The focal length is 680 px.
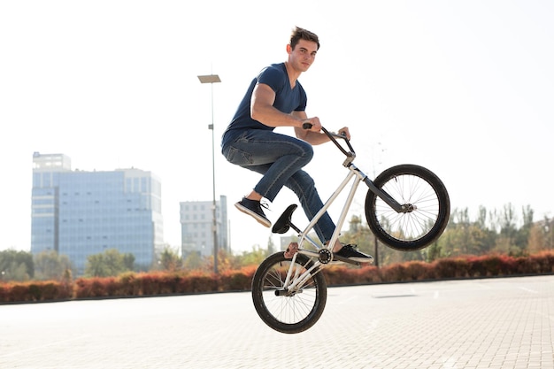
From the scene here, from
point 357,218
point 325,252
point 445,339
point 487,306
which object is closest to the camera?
point 325,252

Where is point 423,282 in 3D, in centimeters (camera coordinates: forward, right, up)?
(4819, 1043, -699)

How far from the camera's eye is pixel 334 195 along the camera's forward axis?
544cm

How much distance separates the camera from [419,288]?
1641 inches

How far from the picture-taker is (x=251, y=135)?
5.52m

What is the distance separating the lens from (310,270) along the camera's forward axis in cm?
559

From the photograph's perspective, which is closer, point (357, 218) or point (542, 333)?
point (542, 333)

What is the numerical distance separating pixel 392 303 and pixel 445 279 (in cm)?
1868

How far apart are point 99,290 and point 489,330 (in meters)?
28.3

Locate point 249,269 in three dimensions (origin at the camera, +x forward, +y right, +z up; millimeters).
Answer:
(44906, -1850, -5637)

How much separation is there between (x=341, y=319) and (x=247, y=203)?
84.4ft

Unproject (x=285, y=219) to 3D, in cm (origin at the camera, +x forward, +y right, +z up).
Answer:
(560, 7, -29)

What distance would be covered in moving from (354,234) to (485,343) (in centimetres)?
3215

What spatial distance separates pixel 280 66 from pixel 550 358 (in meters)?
15.4

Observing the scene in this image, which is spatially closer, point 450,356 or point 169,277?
point 450,356

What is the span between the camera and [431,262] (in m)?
53.0

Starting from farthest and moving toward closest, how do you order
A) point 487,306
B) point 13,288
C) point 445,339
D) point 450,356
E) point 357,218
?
point 357,218
point 13,288
point 487,306
point 445,339
point 450,356

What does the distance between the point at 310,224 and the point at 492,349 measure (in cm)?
1645

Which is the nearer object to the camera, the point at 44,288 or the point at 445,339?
the point at 445,339

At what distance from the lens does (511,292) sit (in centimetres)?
3428

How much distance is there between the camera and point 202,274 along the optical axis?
4509 cm

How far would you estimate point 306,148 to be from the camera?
5.44 m

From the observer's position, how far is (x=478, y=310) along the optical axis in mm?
28938
